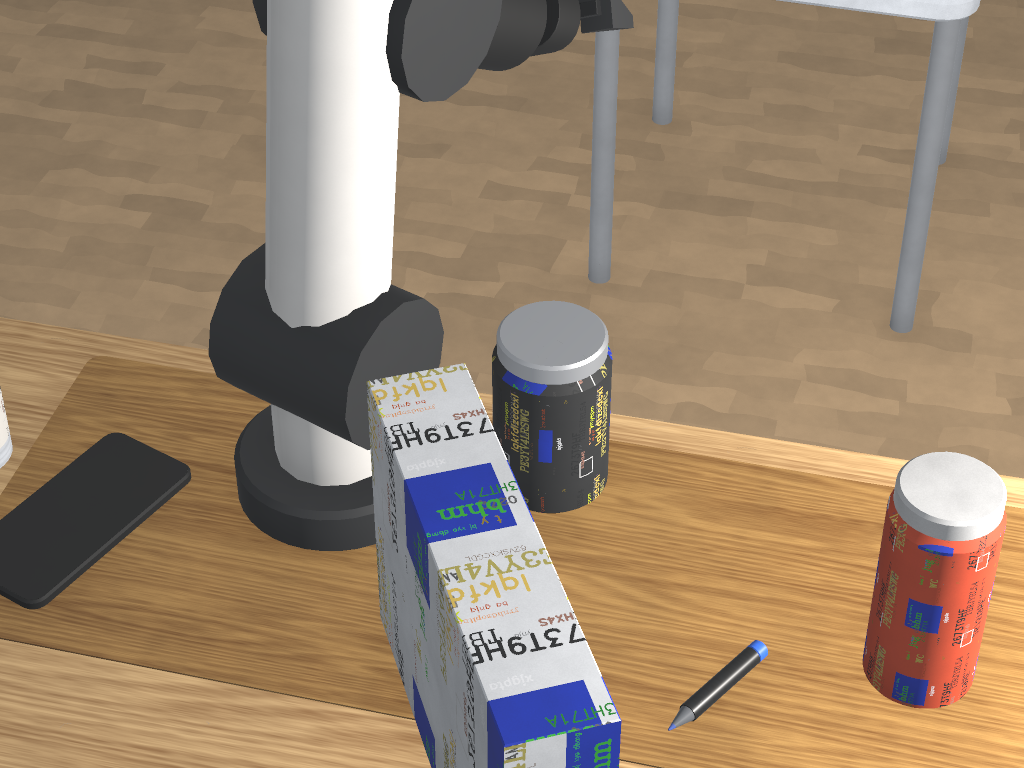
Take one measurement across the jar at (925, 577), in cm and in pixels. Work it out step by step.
Real span ≈ 6.4 cm
Opposite edges: (877, 568), (991, 591)
Apparent span = sqrt((991 - 877)^2 + (591 - 568)^2) = 116 px
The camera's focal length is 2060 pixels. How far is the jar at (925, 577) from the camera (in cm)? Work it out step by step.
Depth = focal length * real span / apparent span = 2060 * 6.4 / 116 = 113.7 cm
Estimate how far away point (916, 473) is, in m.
1.143
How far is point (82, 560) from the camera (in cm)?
129.5
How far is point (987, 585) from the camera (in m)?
1.153
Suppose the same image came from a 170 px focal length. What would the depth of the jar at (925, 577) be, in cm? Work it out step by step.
Depth = focal length * real span / apparent span = 170 * 6.4 / 116 = 9.4 cm
